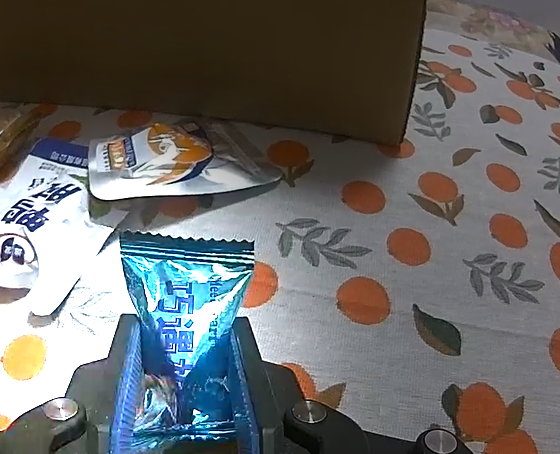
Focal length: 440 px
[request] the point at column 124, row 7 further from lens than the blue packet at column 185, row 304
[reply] Yes
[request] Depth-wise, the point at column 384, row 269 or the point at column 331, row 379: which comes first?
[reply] point at column 331, row 379
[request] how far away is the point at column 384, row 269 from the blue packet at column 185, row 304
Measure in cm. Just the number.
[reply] 8.5
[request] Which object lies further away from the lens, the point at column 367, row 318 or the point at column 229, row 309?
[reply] point at column 367, row 318
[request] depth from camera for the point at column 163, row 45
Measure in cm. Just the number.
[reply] 20.1
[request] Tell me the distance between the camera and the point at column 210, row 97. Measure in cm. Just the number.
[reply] 22.1
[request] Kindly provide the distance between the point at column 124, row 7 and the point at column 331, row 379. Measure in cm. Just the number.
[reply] 19.0
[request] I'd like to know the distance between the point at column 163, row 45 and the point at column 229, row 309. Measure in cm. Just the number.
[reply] 15.0
